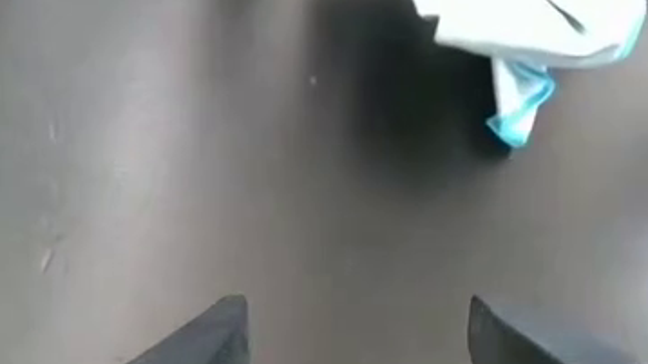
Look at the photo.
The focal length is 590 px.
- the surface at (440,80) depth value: 372 millimeters
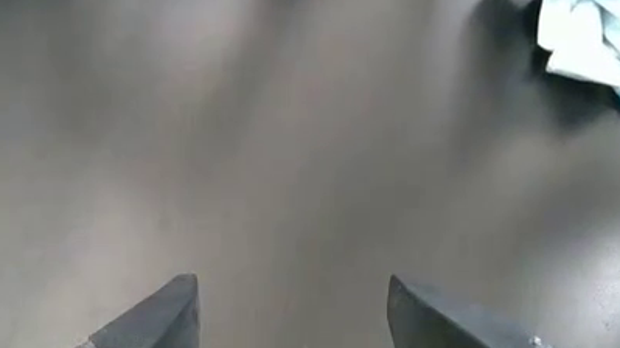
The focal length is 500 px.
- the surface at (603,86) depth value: 510 millimeters
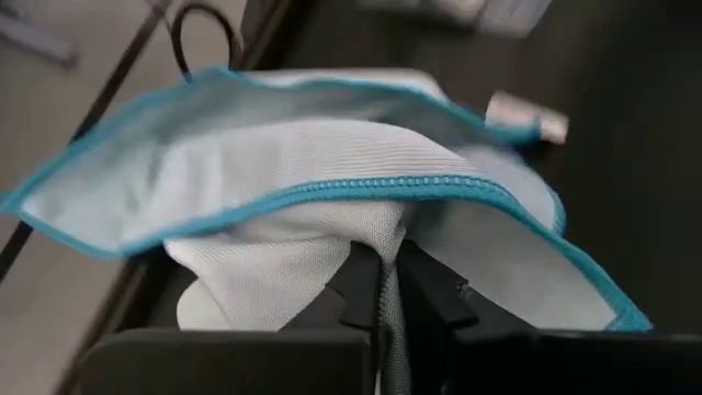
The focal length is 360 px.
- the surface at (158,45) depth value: 1413 millimeters
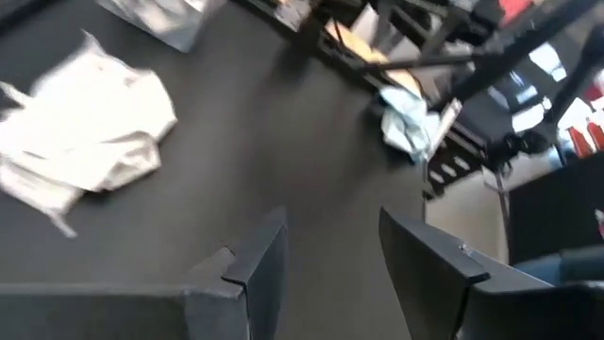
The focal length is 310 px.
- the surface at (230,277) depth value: 61 millimeters
